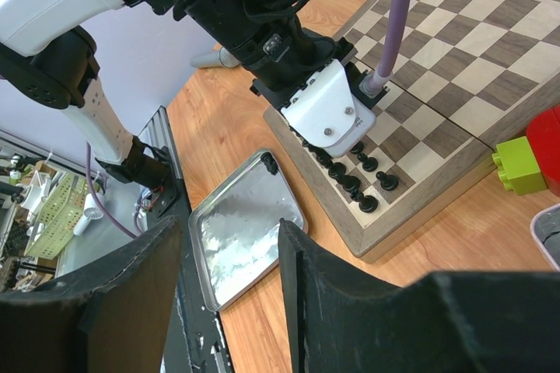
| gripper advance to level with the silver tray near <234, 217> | 8 in |
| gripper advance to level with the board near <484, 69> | 7 in |
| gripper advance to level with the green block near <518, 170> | 3 in |
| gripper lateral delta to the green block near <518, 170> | right: 8 in |
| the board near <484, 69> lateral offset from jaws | right: 9 in |
